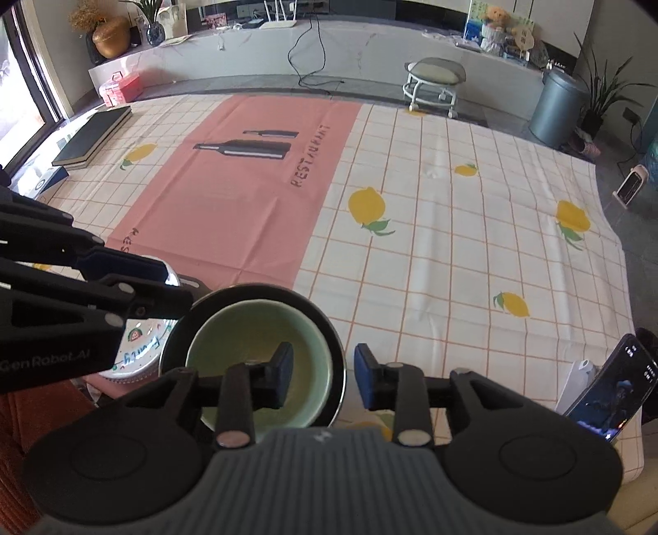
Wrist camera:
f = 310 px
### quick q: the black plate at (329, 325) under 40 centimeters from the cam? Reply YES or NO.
YES

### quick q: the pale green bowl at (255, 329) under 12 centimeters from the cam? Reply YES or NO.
NO

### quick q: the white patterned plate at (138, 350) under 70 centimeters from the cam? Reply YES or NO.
YES

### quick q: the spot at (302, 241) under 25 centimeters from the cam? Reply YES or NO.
NO

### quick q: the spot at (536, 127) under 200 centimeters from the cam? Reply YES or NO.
YES

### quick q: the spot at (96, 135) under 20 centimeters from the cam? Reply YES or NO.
NO

